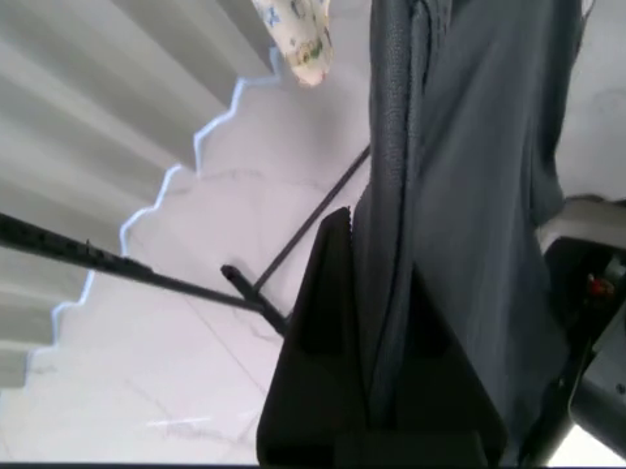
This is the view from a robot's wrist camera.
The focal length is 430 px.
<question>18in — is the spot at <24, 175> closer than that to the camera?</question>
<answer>no</answer>
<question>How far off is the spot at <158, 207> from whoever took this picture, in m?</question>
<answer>It's 1.465m away.</answer>
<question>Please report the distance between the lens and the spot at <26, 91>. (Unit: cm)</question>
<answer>103.5cm from the camera.</answer>
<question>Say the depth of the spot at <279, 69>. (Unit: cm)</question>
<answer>It's about 144.6cm away.</answer>
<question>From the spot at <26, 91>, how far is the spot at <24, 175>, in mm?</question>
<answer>The distance is about 238mm.</answer>
